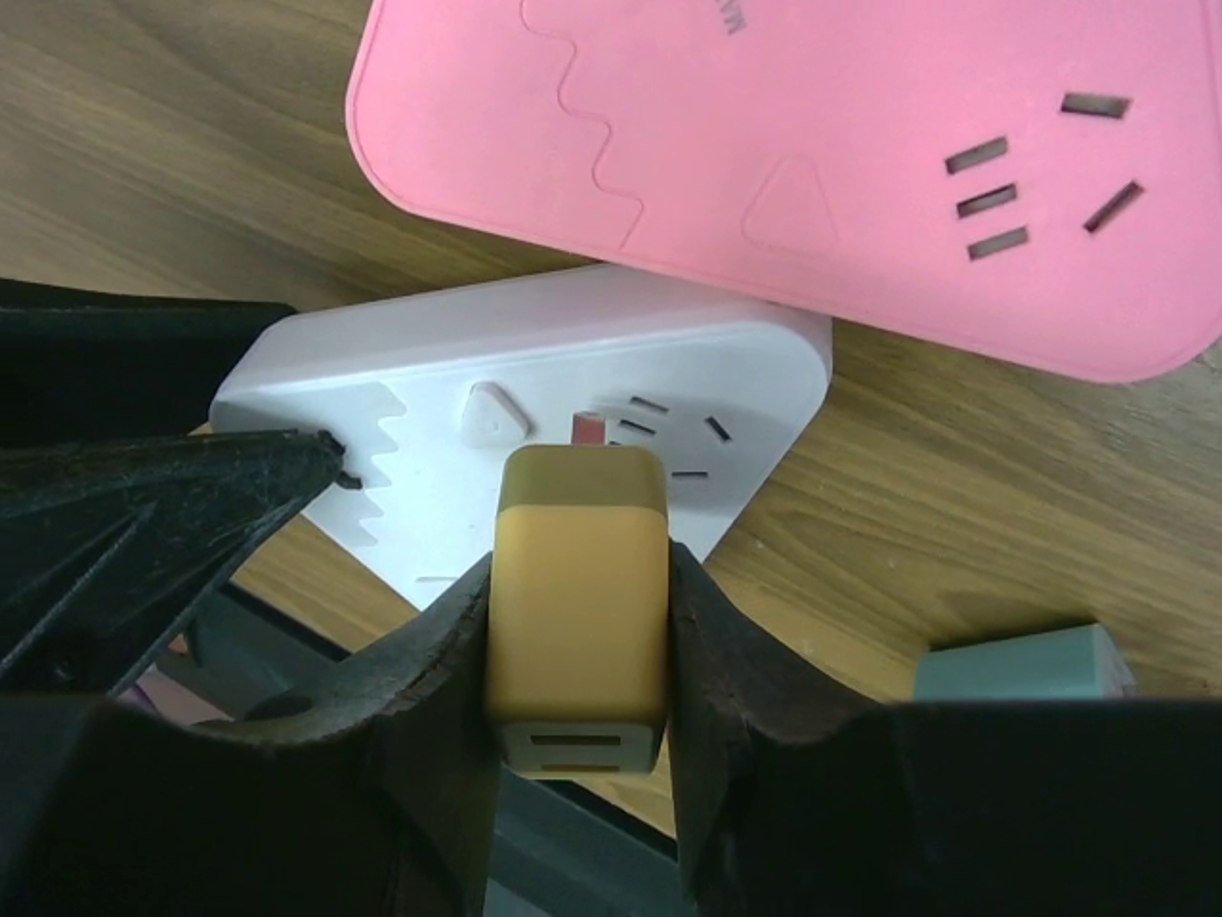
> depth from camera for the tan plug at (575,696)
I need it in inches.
I'd estimate 4.1in.
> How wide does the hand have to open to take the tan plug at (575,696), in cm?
roughly 2.6cm
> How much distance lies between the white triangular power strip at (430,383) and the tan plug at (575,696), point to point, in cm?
The distance is about 7.9cm.
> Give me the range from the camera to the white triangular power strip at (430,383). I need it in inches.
It's 6.2in away.
